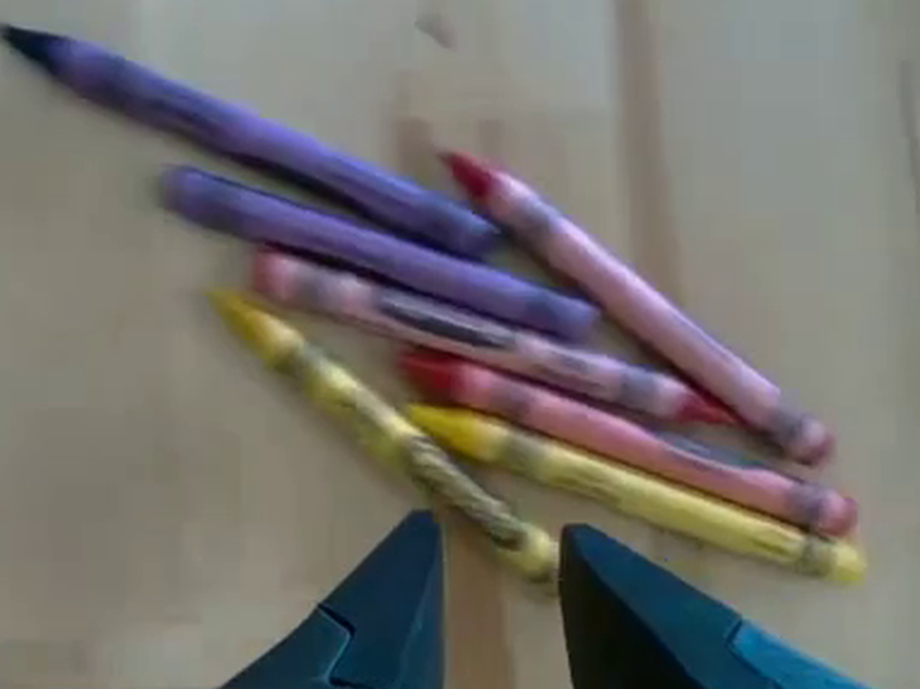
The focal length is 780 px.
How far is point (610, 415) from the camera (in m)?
0.147
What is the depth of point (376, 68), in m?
0.144
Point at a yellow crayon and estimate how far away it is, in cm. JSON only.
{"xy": [485, 439], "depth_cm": 14.4}
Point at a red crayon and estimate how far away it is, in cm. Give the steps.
Pixel: (709, 468)
Endpoints: (400, 362), (852, 520)
Span in the image = √((852 - 400)² + (520 - 362)²) = 479 px
True span ≈ 9.5 cm
Distance from the camera = focal length × true span / span in the image = 780 × 9.5 / 479 = 15.5 cm
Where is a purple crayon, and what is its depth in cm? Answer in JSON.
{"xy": [109, 80], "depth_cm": 13.7}
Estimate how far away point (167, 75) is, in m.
0.141
